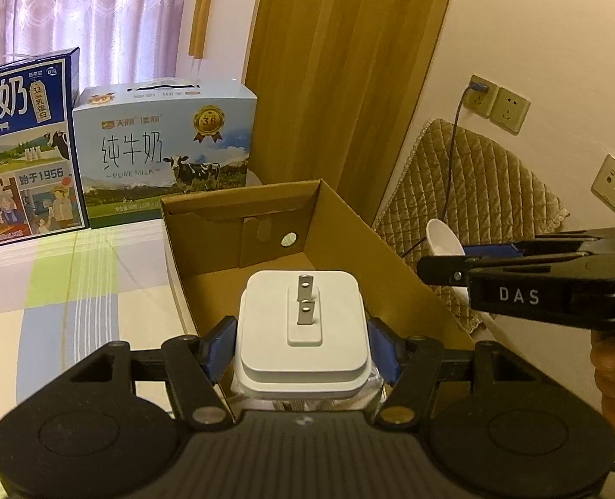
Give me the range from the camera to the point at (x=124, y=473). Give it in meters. 0.039 meters
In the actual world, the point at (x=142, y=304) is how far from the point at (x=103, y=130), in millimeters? 244 millimeters
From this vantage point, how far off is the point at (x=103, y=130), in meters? 0.353 meters
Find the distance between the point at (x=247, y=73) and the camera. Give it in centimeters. 53.6 centimeters
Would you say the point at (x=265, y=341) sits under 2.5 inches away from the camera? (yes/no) No
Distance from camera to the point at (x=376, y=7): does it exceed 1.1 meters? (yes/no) No
